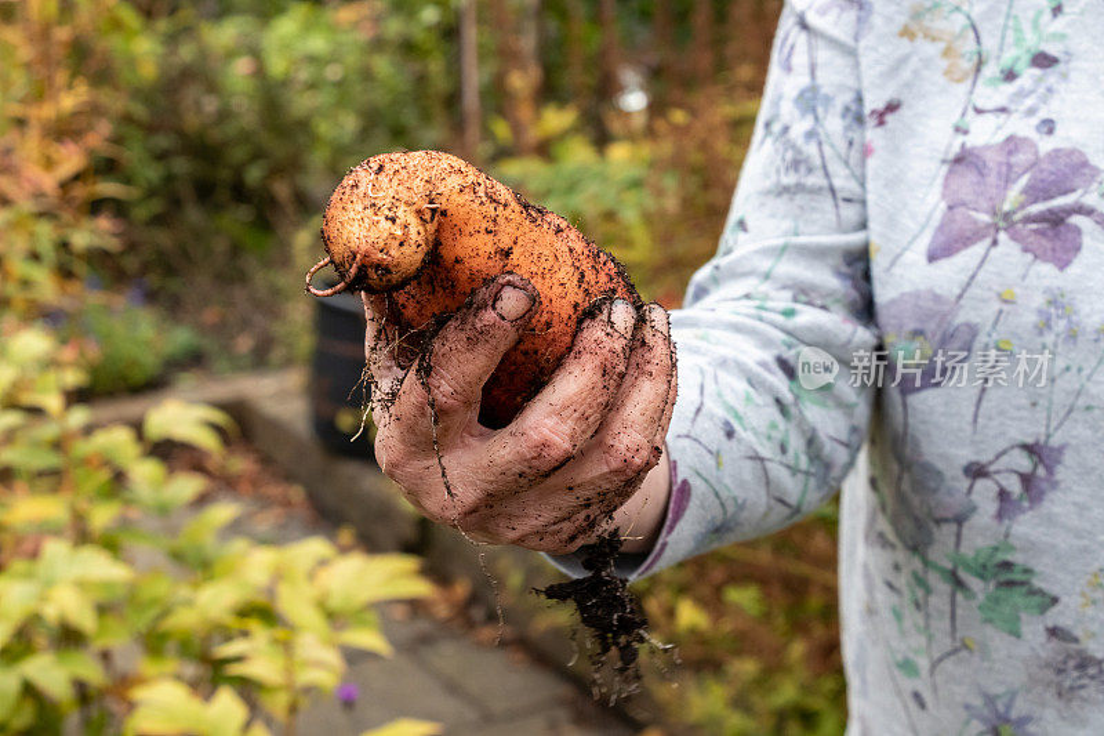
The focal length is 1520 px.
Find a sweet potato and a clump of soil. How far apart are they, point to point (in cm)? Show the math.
Sweet potato: pixel (458, 253), depth ≈ 50.8 cm
Clump of soil: pixel (606, 613), depth ≈ 55.8 cm
Offset in the image plane ≈ 13.8 cm
Depth offset = 55.8 - 50.8 = 5.0 cm
Distance = √(offset in the image plane² + depth offset²) = √(13.8² + 5.0²) = 14.7 cm
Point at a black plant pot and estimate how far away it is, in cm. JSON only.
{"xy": [340, 377], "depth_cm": 168.8}
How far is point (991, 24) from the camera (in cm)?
58.7
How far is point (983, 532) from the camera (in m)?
0.580
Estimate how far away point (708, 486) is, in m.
0.560
